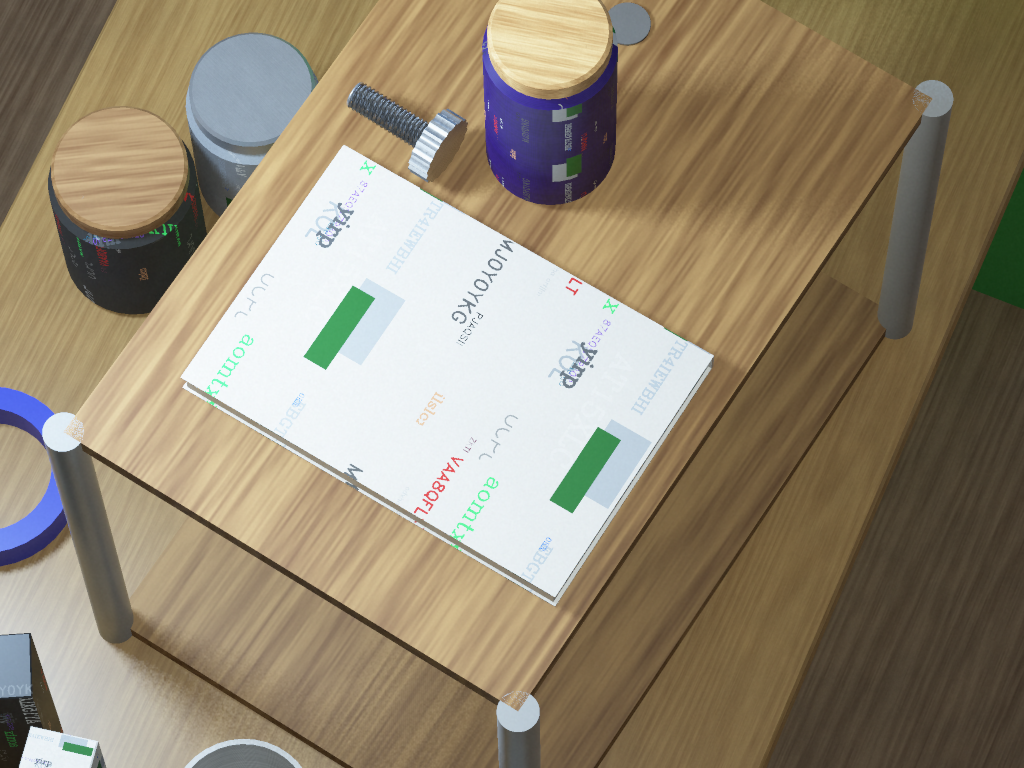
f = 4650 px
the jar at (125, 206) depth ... 2.64 meters.
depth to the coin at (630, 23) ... 2.47 meters.
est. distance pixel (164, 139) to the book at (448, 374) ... 0.35 meters.
